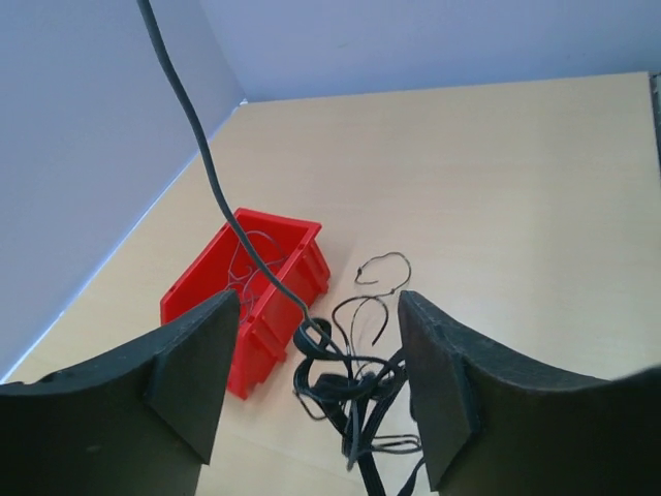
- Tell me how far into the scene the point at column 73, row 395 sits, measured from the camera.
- It's about 5.7 centimeters away.
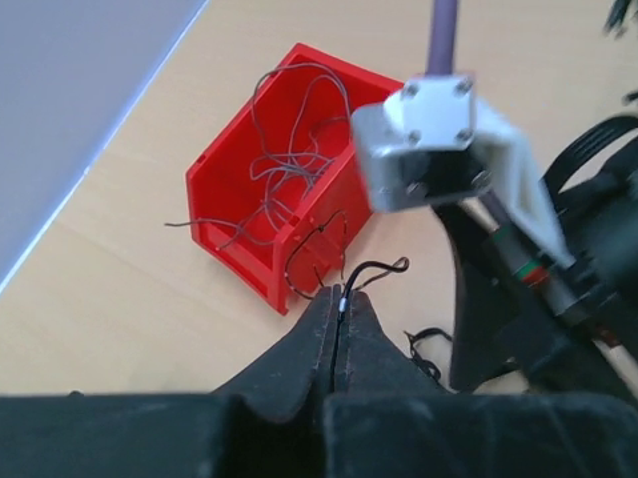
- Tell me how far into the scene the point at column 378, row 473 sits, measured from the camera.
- It's about 3.0 centimeters away.
